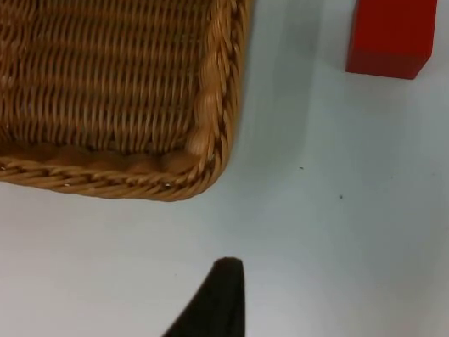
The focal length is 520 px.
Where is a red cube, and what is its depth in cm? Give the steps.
Position in the image: (392, 25)
Endpoints: (352, 23), (433, 32)
Size in pixels = sqrt((433 - 352)^2 + (32 - 23)^2) = 81 px
Actual size: about 5.1 cm
Depth = focal length * actual size / size in pixels = 520 * 5.1 / 81 = 32.7 cm
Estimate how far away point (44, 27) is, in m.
0.386
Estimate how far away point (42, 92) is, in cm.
37.6
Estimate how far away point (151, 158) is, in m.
0.360
